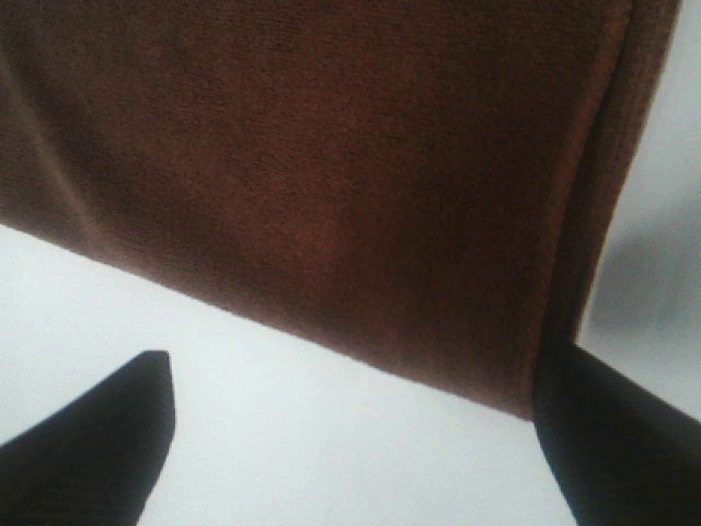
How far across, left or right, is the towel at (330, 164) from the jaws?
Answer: 0.5cm left
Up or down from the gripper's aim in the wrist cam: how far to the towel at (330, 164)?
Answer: 4.1cm up
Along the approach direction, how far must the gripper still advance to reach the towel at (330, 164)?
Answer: 3.9cm
